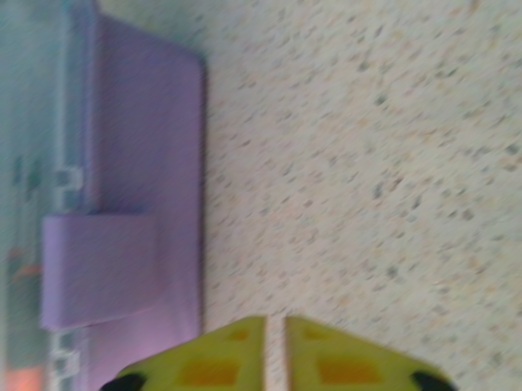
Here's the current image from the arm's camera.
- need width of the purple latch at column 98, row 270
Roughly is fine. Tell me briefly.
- Around 46 millimeters, I'd say.
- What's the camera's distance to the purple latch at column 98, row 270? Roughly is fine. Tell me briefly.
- 152 millimeters, roughly.
